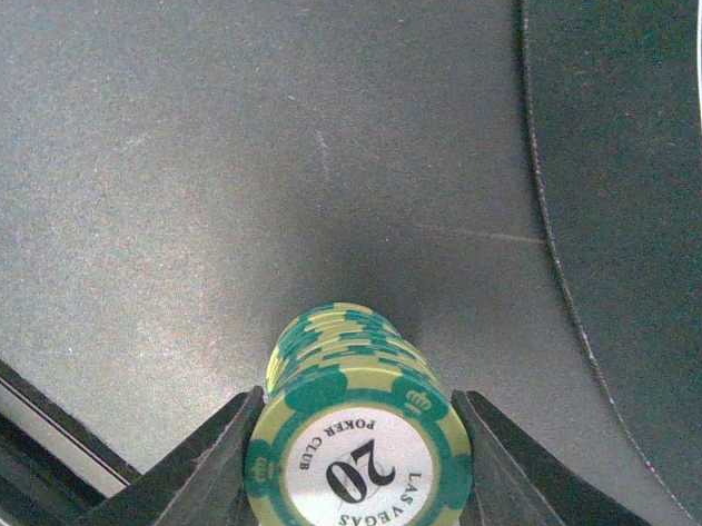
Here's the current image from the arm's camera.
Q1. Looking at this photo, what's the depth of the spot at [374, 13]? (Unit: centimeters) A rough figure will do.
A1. 11 centimeters

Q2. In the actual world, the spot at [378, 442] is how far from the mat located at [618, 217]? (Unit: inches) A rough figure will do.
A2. 4 inches

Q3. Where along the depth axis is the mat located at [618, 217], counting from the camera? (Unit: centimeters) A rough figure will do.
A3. 12 centimeters

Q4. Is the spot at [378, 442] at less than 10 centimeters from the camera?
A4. yep

